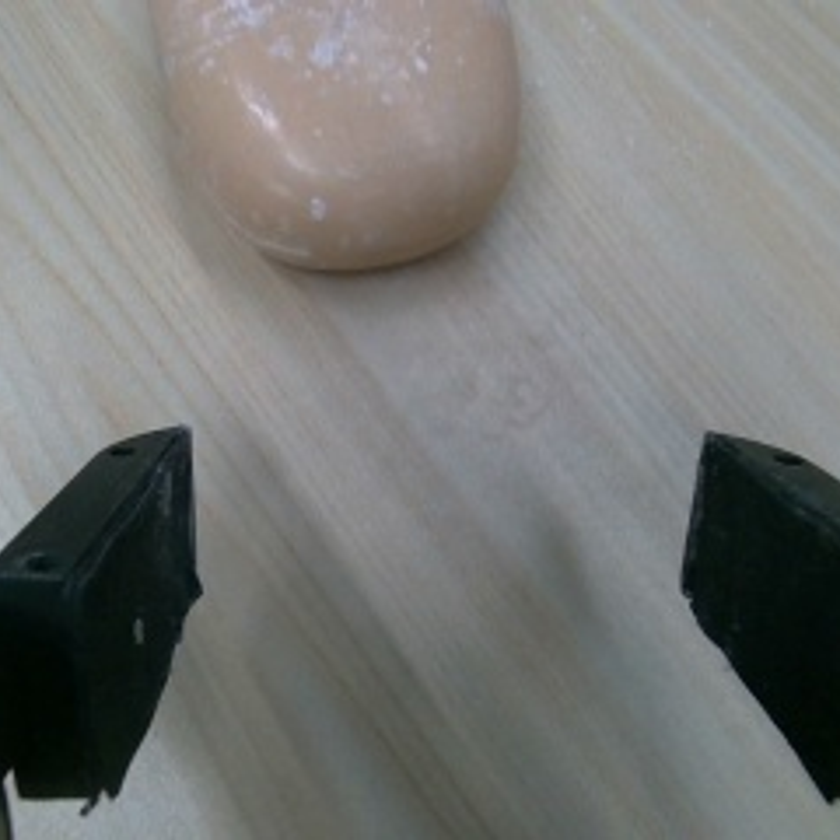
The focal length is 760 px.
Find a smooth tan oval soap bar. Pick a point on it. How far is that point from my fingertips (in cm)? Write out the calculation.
Where the fingertips would meet: at (426, 463), depth ≈ 11.2 cm
Smooth tan oval soap bar: at (344, 99), depth ≈ 11.1 cm
Forward = object depth - fingertip depth = 11.1 - 11.2 = -0.1 cm
Right of the fingertips ≈ -1.2 cm
Down from the fingertips ≈ -5.3 cm
Straight-line distance = √(forward² + right² + down²) = √((-0.1)² + (-1.2)² + (-5.3)²) = 5.4 cm
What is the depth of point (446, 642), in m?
0.12
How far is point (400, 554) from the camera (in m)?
0.12
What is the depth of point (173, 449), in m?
0.09
